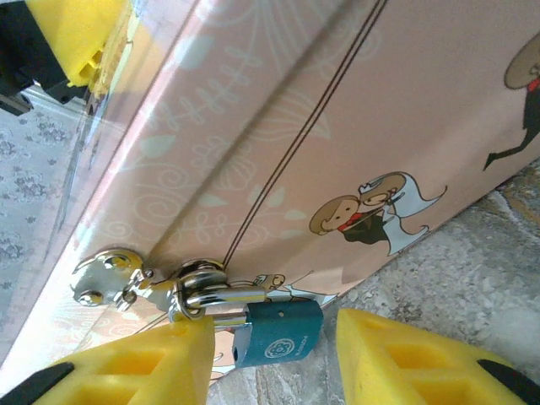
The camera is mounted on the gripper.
**Give a pixel on the padlock, and its distance along the optical axis in centimeters.**
(278, 332), 9.8 centimetres

